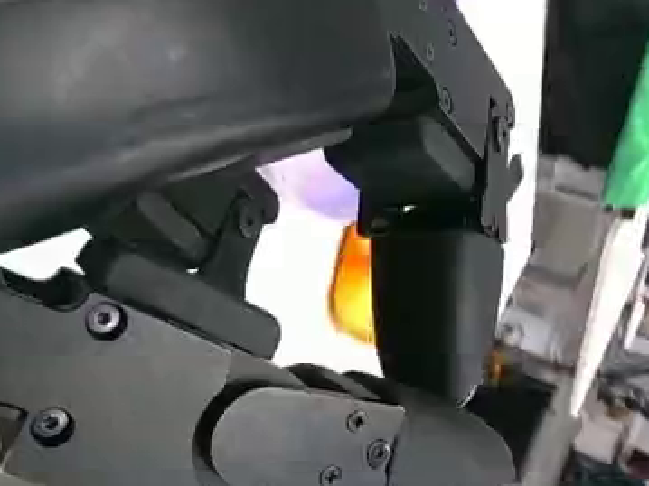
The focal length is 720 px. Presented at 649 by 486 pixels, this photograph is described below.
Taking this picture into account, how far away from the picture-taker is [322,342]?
0.444 meters

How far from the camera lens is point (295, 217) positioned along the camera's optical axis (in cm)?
37.7

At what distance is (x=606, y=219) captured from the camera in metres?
1.107

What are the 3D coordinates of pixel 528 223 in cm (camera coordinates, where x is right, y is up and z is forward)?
(23.7, 2.4, 81.5)

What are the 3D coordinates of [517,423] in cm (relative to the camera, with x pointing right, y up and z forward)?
(72.2, -67.9, 257.2)

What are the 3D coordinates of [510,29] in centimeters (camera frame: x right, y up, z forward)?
(15.2, 17.5, 58.4)

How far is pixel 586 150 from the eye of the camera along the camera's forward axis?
3.258 ft

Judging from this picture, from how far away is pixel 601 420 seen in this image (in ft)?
16.275

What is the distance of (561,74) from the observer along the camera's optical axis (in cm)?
94.3

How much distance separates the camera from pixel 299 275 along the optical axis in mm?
396

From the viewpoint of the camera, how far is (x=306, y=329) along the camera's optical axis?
0.420 metres

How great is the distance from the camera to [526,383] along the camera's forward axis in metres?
2.625

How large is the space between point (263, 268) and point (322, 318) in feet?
0.275
